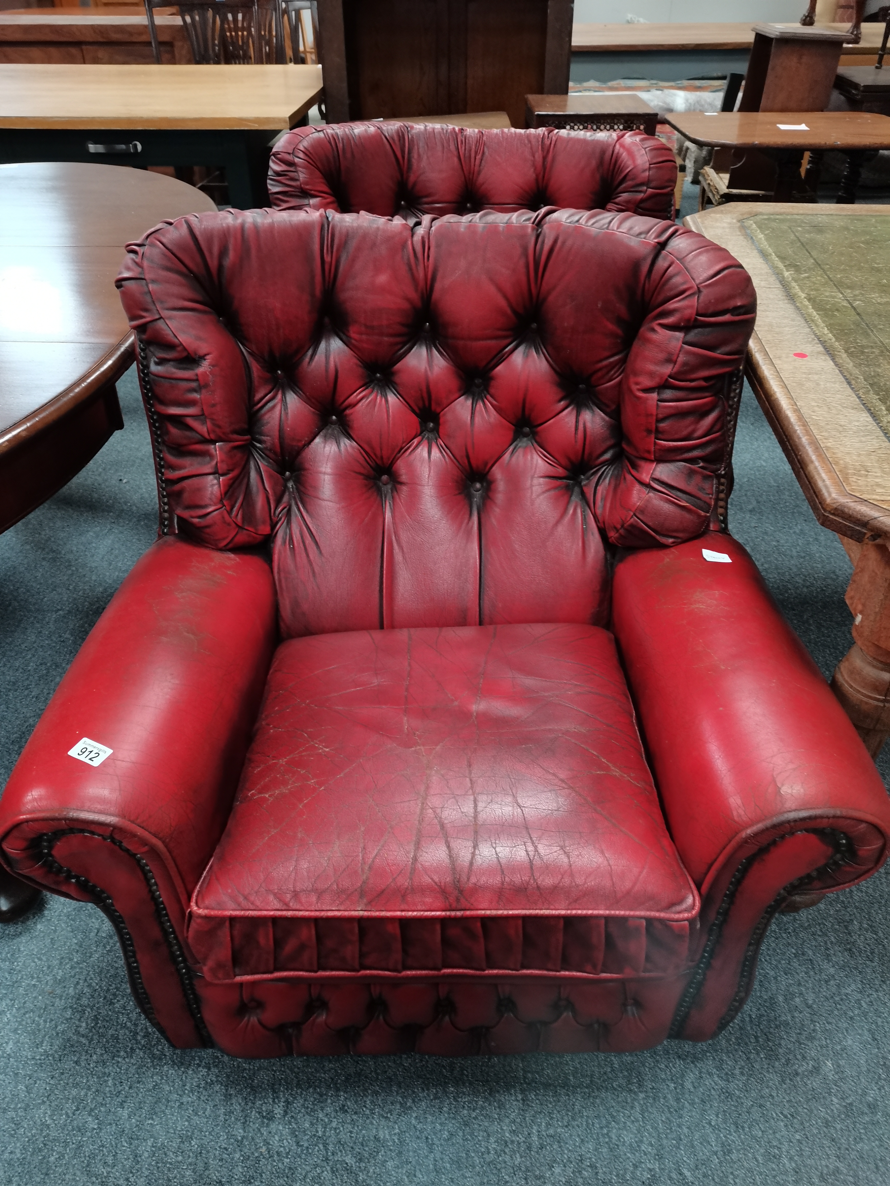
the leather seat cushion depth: 126 cm
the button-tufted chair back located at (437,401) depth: 159 cm
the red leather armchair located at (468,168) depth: 206 cm
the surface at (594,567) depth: 157 cm
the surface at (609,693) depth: 142 cm
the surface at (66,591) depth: 222 cm
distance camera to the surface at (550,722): 137 cm
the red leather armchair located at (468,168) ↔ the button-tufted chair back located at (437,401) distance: 69 cm
